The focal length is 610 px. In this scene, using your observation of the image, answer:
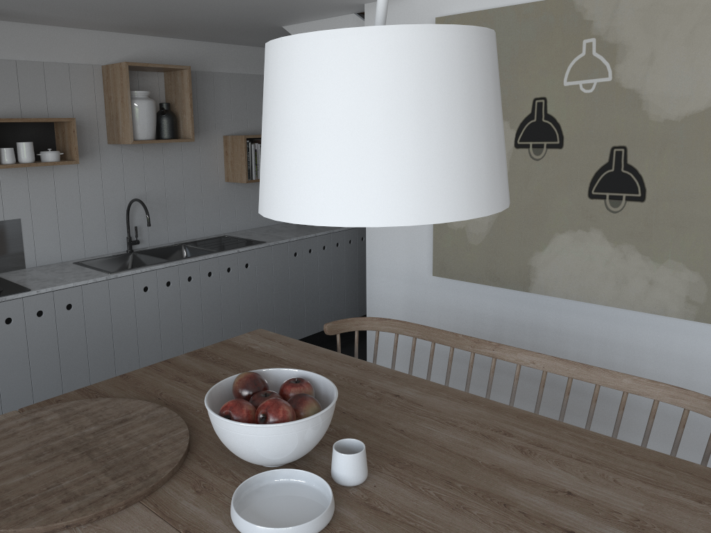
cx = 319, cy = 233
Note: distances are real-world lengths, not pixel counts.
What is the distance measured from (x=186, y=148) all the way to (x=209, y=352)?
245 cm

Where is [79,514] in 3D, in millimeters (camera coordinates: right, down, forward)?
(-487, 571, 1246)

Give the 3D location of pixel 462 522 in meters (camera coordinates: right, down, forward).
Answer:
(0.29, 0.58, 1.23)

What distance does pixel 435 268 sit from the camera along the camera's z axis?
9.87 ft

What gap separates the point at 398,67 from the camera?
0.88 meters

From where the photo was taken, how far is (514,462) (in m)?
1.44

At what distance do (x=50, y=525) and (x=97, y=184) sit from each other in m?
2.94

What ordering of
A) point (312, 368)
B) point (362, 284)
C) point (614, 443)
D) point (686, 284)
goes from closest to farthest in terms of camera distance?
1. point (614, 443)
2. point (312, 368)
3. point (686, 284)
4. point (362, 284)

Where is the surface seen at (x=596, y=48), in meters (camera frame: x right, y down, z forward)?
(1.06, -0.71, 2.36)

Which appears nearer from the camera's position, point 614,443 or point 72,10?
point 614,443

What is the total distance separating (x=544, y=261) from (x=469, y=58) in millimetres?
1892

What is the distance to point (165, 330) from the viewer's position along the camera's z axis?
12.1 ft

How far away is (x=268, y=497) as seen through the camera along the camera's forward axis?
4.32 feet

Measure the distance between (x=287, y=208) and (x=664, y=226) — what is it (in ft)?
6.14

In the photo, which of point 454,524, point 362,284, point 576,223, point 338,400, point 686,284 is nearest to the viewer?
point 454,524

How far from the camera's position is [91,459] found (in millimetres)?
1455

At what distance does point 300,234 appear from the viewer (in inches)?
180

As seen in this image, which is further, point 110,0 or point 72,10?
point 72,10

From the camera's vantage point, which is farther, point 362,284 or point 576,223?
point 362,284

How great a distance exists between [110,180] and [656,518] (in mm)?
3511

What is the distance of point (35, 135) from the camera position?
3.57 m

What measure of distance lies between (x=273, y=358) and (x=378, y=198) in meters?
1.33

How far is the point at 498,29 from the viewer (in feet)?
8.58
